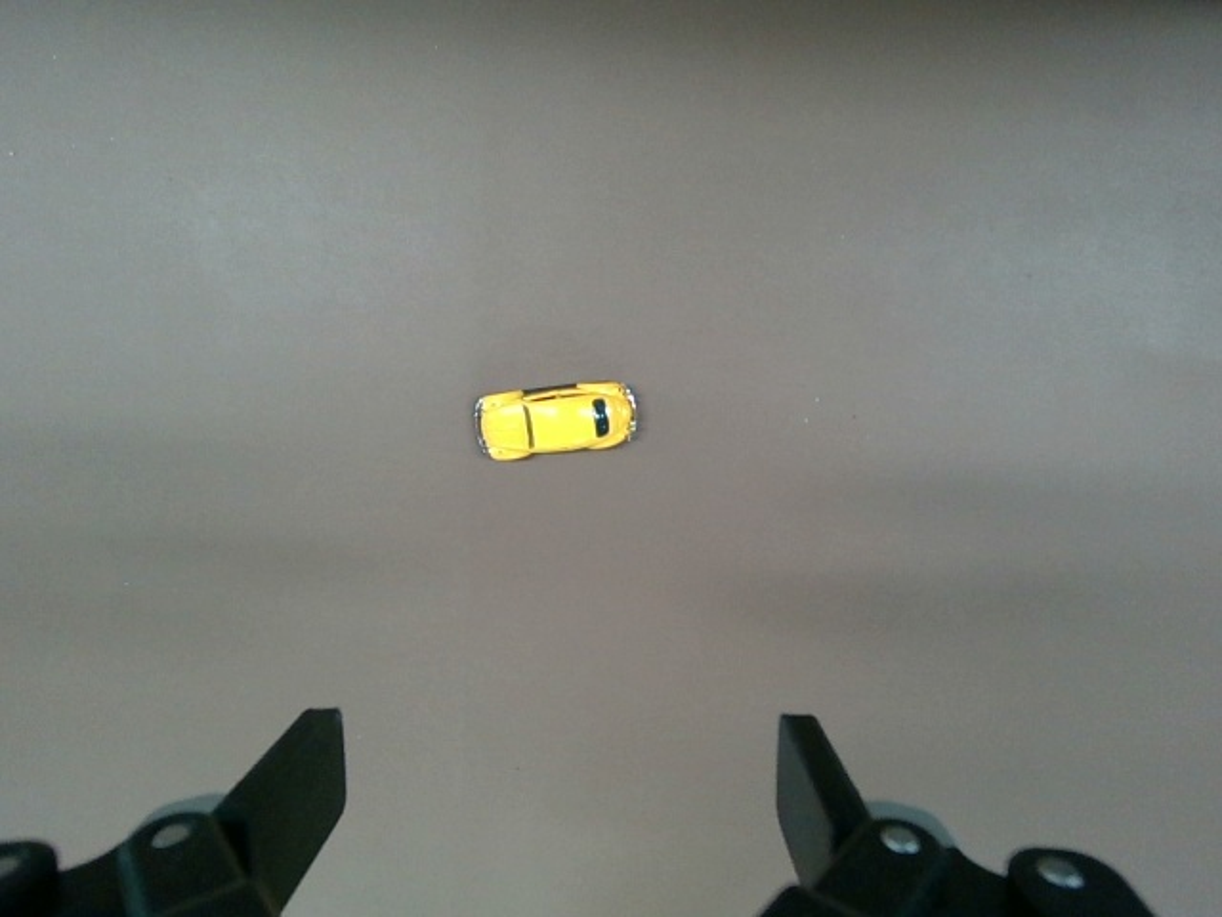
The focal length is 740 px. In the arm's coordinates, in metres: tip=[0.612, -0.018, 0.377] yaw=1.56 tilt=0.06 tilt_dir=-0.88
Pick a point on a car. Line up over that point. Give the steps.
Car: pixel (556, 423)
Where the gripper would land: (617, 464)
Gap right in the image ≈ -0.039 m
Gap up in the image ≈ 0.035 m
Image right, in the arm's axes = (cos(yaw), sin(yaw)) = (cos(1.56), sin(1.56)) = (0.011, 1.000)
Image up, in the arm's axes = (-sin(yaw), cos(yaw)) = (-1.000, 0.011)
Move = gap right · image right + gap up · image up = -0.039 · (0.011, 1.000) + 0.035 · (-1.000, 0.011) = (-0.035, -0.039) m
New position = tip + move = (0.612, -0.018) + (-0.035, -0.039) = (0.577, -0.057) m
Distance to move = √((-0.035)² + (-0.039)²) = 0.052 m
Lined up before moving (within 0.02 m)? 0.052 ≥ 0.02, so no
